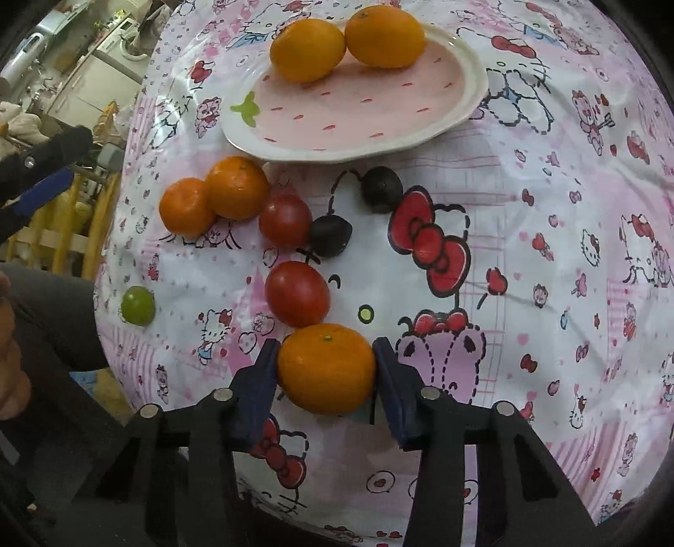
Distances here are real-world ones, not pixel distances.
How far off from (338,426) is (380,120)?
0.183 metres

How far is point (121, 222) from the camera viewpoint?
7.78 inches

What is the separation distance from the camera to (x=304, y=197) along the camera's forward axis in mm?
154

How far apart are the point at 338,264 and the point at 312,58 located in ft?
0.500

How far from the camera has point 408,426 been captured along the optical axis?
66mm

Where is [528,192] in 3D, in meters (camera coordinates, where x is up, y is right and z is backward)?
(0.046, 0.106, -0.100)

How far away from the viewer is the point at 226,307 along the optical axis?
0.508 ft

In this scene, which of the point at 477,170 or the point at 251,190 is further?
the point at 251,190

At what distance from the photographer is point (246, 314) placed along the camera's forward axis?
0.149 m

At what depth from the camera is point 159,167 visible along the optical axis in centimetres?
19.0

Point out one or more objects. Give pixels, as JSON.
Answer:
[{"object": "tablecloth", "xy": [548, 168]}]

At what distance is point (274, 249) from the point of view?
15.5 cm

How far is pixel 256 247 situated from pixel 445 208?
113 millimetres

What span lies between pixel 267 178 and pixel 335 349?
0.123 metres

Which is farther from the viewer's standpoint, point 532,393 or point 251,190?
point 251,190

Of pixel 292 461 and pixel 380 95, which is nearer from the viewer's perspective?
pixel 292 461

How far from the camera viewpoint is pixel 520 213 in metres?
0.101

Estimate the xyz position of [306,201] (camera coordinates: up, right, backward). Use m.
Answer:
(0.048, -0.013, -0.153)
